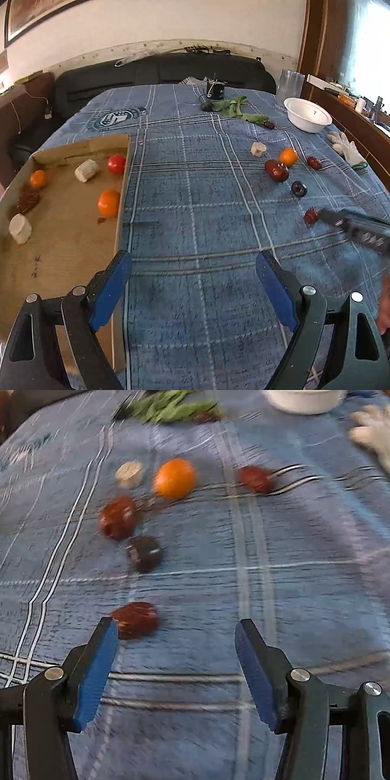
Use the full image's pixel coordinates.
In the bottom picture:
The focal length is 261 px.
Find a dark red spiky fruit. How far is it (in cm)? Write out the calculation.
Location: (136, 620)
Opposite edges: (129, 603), (142, 637)
Size in the image = √((142 − 129)² + (637 − 603)²) = 36 px
Actual size ≈ 2.1 cm
Depth = focal length × actual size / size in the image = 261 × 2.1 / 36 = 15.2 cm
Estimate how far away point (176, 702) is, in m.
0.120
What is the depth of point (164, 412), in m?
0.317
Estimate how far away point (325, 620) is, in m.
0.127
